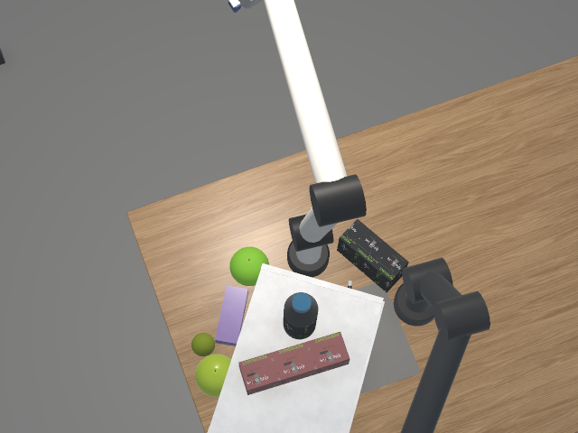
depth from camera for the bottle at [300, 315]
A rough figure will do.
Approximately 5 feet.
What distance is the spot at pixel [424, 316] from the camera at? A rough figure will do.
Approximately 6 feet.
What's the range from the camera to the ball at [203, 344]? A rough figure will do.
Approximately 6 feet.
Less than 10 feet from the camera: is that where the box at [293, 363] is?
Yes.
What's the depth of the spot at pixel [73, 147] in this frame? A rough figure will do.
Approximately 10 feet.
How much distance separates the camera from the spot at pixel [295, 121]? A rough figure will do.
Approximately 10 feet.
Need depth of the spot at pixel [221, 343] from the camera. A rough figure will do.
Approximately 6 feet.
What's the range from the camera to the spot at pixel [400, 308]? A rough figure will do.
Approximately 6 feet.
